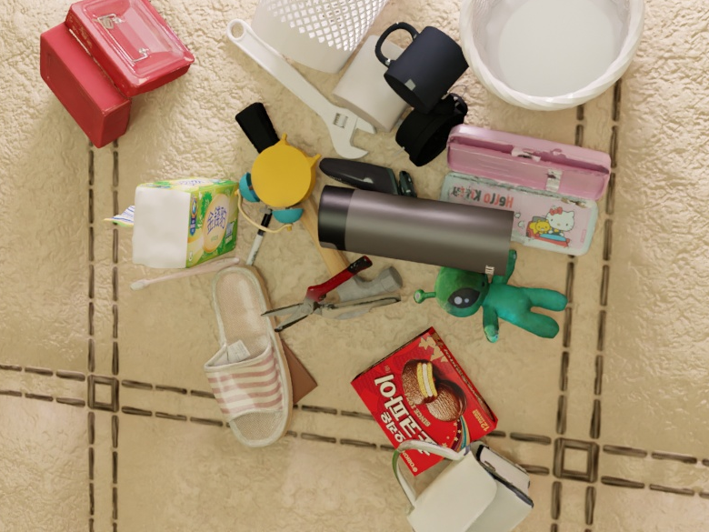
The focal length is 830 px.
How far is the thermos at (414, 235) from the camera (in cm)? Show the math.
Opposite edges: (318, 216), (510, 243)
Physical span parallel to the image plane: about 24.7 cm
Span in pixels = sqrt((510 - 318)^2 + (243 - 216)^2) = 194 px
Distance = focal length * physical span / span in pixels = 830 * 24.7 / 194 = 105.7 cm
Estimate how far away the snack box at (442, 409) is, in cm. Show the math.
Opposite edges: (391, 352), (457, 449)
Physical span parallel to the image plane: about 15.9 cm
Span in pixels = sqrt((457 - 391)^2 + (449 - 352)^2) = 117 px
Distance = focal length * physical span / span in pixels = 830 * 15.9 / 117 = 112.8 cm
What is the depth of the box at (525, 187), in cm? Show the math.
Opposite edges: (446, 153), (607, 186)
Physical span parallel to the image plane: about 21.0 cm
Span in pixels = sqrt((607 - 446)^2 + (186 - 153)^2) = 164 px
Distance = focal length * physical span / span in pixels = 830 * 21.0 / 164 = 106.3 cm
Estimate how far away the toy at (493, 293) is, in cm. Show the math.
Opposite edges: (440, 268), (559, 331)
Physical span parallel to the image plane: about 17.4 cm
Span in pixels = sqrt((559 - 440)^2 + (331 - 268)^2) = 135 px
Distance = focal length * physical span / span in pixels = 830 * 17.4 / 135 = 107.0 cm
